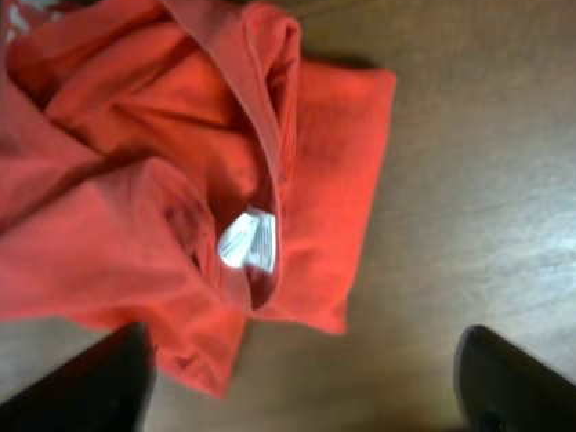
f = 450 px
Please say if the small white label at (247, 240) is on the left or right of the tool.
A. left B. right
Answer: A. left
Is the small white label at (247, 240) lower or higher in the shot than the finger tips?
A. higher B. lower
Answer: A. higher
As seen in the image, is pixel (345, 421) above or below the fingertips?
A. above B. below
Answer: B. below
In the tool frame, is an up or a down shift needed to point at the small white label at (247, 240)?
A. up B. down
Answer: B. down
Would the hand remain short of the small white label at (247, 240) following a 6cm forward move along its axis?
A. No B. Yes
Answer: B. Yes
